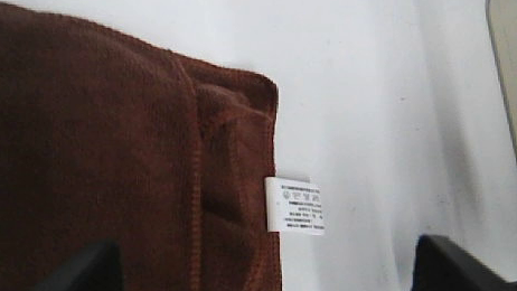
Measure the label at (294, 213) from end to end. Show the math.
Physical size ≈ 2.4 cm
Endpoints: (294, 180), (294, 232)
Size in the image = 232 - 180 = 52 px
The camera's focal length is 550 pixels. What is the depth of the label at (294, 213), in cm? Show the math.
Distance from the camera = focal length · physical size / size in the image = 550 · 2.4 / 52 = 25.4 cm
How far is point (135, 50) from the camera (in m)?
0.232
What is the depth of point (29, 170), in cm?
19.1
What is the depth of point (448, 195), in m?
0.353
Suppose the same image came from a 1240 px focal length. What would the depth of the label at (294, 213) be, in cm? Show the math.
Distance from the camera = focal length · physical size / size in the image = 1240 · 2.4 / 52 = 57.2 cm
